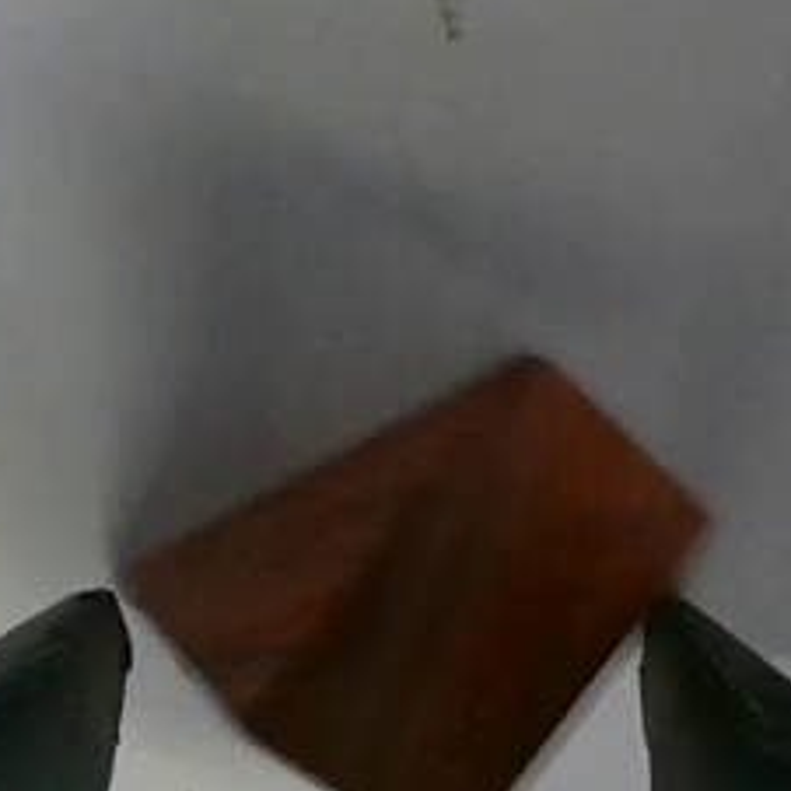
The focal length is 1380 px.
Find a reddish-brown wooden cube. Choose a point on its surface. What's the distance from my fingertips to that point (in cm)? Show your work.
Where the fingertips would meet: at (377, 628), depth ≈ 14.9 cm
Reddish-brown wooden cube: at (418, 596), depth ≈ 12.5 cm
Ahead = object depth - fingertip depth = 12.5 - 14.9 = -2.4 cm
Right of the fingertips ≈ 0.5 cm
Down from the fingertips ≈ -0.6 cm
Total distance = √(ahead² + right² + down²) = √((-2.4)² + 0.5² + (-0.6)²) = 2.5 cm
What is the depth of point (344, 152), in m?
0.107
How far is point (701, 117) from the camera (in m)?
0.101
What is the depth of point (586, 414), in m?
0.123
